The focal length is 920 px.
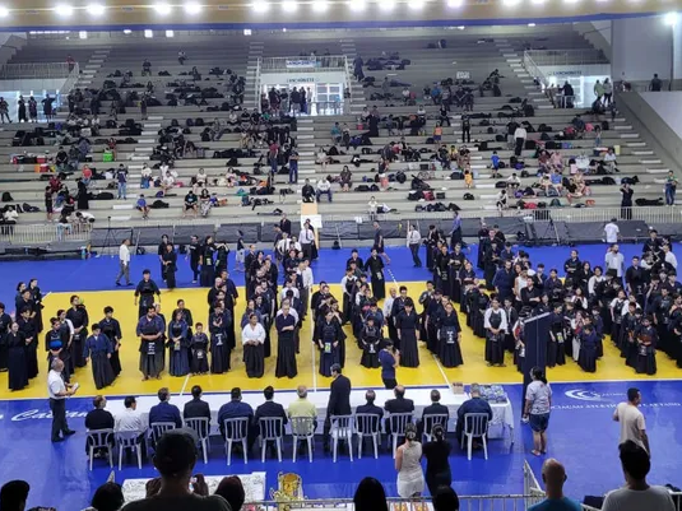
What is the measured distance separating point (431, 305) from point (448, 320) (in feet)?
3.64

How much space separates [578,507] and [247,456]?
354 inches

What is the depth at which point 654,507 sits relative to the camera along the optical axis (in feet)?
19.5

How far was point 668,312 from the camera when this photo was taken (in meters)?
19.8

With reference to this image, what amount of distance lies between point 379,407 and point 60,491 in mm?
4919

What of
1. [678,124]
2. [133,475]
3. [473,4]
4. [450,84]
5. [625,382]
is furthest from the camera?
[450,84]

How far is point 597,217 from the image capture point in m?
37.0

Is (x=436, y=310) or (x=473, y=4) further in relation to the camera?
(x=473, y=4)

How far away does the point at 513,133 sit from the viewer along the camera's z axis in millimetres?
43417

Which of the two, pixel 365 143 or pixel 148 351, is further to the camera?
pixel 365 143

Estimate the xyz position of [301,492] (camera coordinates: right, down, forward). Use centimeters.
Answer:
(-54, 324, 1263)

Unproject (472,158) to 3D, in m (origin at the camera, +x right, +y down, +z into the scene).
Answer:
(5.90, -4.37, 41.94)

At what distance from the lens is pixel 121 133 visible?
44.3 metres

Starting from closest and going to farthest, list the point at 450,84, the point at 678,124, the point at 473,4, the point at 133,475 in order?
the point at 133,475, the point at 473,4, the point at 678,124, the point at 450,84

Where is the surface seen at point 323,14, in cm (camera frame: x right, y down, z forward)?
(-65, -869, 3332)

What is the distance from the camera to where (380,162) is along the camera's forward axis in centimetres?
4075

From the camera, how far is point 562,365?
19421 millimetres

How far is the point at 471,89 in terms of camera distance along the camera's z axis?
1936 inches

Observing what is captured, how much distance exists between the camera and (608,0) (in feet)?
108

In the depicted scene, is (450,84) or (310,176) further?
(450,84)

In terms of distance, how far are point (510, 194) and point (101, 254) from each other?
1677cm

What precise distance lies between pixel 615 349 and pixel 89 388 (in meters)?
11.2

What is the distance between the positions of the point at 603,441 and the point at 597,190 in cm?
2575
